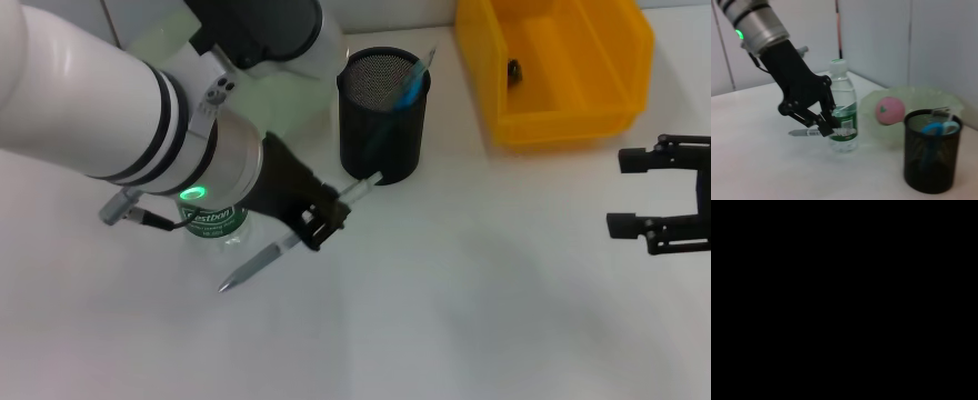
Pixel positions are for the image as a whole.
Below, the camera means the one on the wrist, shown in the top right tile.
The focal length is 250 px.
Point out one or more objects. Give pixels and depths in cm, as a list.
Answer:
- pale grey panelled wall (928,37): 59.7 cm
- pen holder (931,152): 35.7 cm
- slim reddish strip (838,25): 97.6 cm

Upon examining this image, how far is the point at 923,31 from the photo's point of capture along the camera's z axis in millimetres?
603

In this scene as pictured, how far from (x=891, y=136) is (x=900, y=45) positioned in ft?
0.982

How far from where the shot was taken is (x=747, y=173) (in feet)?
1.521

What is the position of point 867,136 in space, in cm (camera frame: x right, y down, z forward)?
(4.4, 7.9, 54.6)

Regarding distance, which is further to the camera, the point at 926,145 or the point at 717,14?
the point at 717,14

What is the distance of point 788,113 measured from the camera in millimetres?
366

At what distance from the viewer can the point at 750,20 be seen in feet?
1.089

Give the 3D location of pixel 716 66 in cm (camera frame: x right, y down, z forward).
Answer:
(-43.2, -11.1, 84.1)

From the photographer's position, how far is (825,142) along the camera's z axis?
537 millimetres

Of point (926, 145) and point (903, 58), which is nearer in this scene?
point (926, 145)

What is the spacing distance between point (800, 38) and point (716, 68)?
30.1 cm

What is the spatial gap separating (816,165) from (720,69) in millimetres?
573

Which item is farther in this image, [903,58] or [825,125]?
[903,58]

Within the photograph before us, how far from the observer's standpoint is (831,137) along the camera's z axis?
484 millimetres

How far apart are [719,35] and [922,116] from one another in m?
0.707

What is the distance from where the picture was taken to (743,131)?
609mm

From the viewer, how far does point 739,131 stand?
0.606 metres
